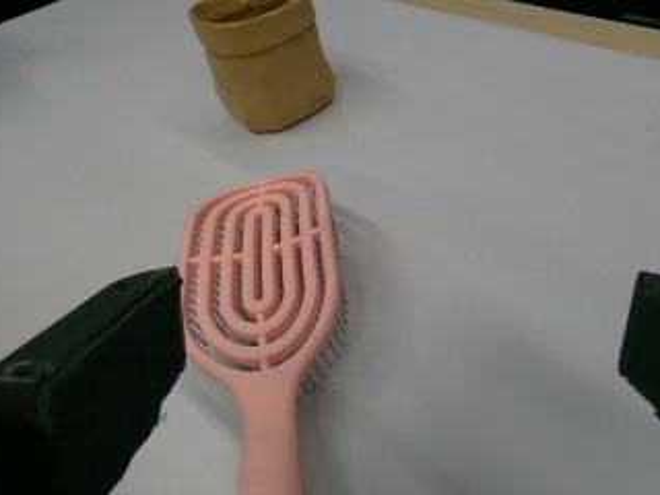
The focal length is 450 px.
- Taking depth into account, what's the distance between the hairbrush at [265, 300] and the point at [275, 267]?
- Approximately 1.7 cm.
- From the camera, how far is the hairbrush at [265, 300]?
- Approximately 18.8 cm.
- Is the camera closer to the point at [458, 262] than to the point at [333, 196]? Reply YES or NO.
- YES.
